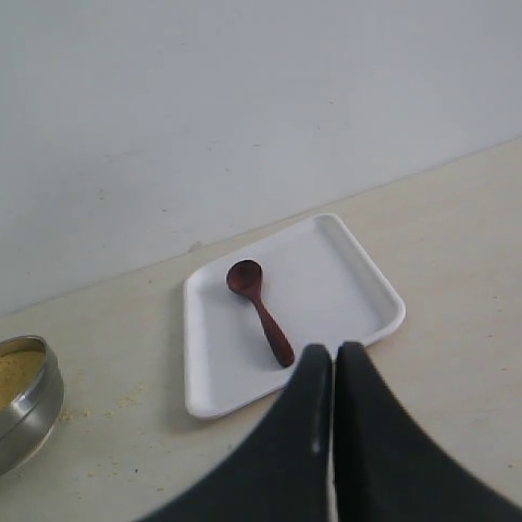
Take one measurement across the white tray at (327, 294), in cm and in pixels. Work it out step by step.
Physical size ≈ 19.5 cm
Edges: (185, 354), (373, 263)
Apparent size = √((373 - 185)² + (354 - 263)²) = 209 px
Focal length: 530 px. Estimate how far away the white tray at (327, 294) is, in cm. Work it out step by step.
Distance = focal length × physical size / apparent size = 530 × 19.5 / 209 = 49.4 cm
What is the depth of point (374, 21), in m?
0.579
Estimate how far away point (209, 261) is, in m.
0.669
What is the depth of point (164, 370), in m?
0.504
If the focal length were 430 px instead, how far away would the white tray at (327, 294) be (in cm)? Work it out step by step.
Distance = focal length × physical size / apparent size = 430 × 19.5 / 209 = 40.1 cm
